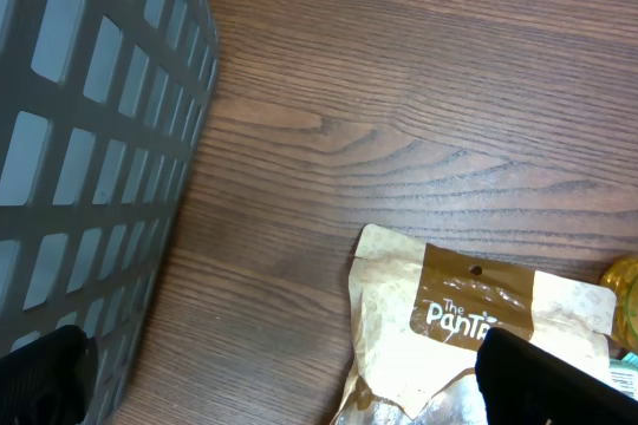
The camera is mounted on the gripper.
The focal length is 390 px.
**Question:** If the left and right halves of the photo were swapped, would the bottle seen at (625, 278) end up in the left half?
**Answer:** yes

**Question:** If I add a logo on one half, which half makes it overlap the part of the brown snack bag seen at (431, 295), right or left?
**Answer:** right

